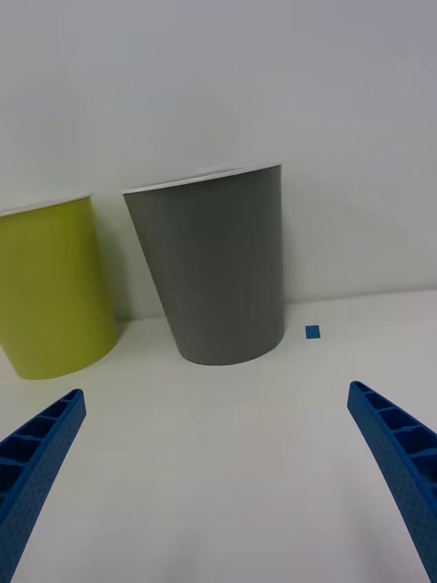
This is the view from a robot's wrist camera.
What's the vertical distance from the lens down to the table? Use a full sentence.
The lens's height over the table is 243 millimeters.

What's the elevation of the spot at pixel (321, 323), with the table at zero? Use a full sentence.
The spot at pixel (321, 323) is 0 millimeters above the table.

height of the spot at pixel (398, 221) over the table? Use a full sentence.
Relative to the table, the height of the spot at pixel (398, 221) is 112 millimeters.

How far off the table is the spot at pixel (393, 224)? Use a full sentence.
The spot at pixel (393, 224) is 108 millimeters above the table.

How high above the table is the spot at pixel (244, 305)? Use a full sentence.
Relative to the table, the height of the spot at pixel (244, 305) is 78 millimeters.

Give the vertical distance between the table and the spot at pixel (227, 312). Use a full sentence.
Relative to the table, the height of the spot at pixel (227, 312) is 75 millimeters.

